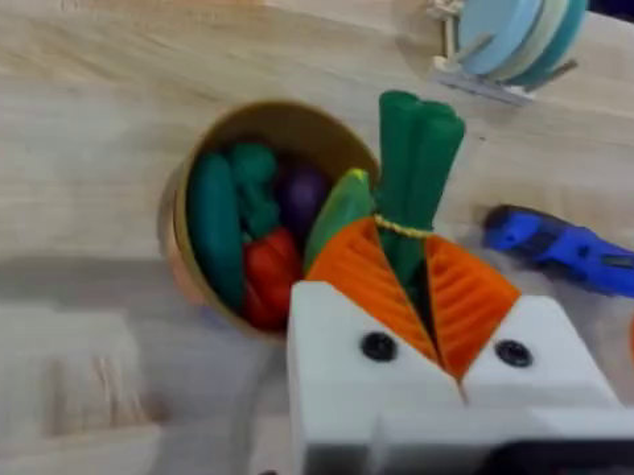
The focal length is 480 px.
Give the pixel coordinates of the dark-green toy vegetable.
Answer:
(415,156)

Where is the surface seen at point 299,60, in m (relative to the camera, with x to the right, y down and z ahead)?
(-0.017, -0.166, 0.452)

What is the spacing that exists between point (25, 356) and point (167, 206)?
5.41 inches

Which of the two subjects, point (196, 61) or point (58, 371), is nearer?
point (58, 371)

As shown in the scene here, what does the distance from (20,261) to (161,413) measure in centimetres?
13.5

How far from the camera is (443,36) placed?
55.6cm

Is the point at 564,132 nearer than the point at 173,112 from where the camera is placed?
No

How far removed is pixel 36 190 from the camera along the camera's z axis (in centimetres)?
31.3

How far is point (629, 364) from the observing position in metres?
0.54

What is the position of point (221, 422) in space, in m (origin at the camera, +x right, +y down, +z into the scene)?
(-0.066, 0.127, 0.324)

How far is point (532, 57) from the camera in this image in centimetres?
44.9

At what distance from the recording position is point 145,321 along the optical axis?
0.32 m

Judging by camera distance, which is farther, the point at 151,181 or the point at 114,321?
the point at 151,181

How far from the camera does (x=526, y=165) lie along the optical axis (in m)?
0.56

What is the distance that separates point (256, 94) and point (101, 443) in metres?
0.30

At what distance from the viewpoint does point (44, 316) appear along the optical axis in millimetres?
293

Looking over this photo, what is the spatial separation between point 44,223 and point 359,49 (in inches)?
13.42

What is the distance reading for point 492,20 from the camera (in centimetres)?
46.6
